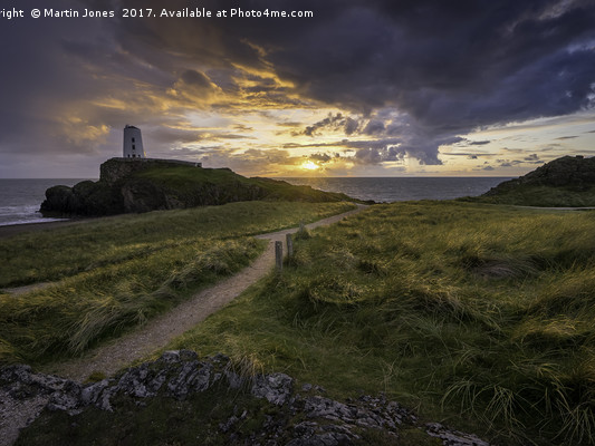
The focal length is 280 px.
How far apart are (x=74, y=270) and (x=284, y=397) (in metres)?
16.1

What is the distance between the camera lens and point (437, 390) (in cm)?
399

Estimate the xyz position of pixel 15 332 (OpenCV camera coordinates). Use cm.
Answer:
(-712, 278, 703)

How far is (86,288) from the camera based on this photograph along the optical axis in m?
9.71

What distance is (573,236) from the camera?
9212 millimetres

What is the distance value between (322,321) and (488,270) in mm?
5261

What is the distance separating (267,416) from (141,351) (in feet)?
14.4

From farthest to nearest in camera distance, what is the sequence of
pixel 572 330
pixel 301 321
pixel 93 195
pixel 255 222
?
pixel 93 195
pixel 255 222
pixel 301 321
pixel 572 330

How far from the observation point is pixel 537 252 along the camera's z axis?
28.2ft

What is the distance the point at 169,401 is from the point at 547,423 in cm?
477

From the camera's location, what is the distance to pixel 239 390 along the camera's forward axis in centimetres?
403

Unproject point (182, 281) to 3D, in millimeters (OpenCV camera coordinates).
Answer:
(-4224, 2158, 10232)

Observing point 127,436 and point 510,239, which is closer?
point 127,436

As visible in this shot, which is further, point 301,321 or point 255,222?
point 255,222

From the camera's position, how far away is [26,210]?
69.7 m

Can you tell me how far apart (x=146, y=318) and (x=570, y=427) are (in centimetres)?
894

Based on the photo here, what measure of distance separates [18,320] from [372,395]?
375 inches

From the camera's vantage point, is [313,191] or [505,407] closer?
[505,407]

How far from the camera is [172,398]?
405 cm

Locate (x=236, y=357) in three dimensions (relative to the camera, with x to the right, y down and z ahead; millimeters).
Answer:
(-987, 2162, 4473)

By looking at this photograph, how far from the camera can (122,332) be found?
7.37 m

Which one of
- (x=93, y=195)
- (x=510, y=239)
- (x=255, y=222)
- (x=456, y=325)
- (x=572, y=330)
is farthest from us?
(x=93, y=195)

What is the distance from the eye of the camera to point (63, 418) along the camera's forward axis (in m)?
3.95
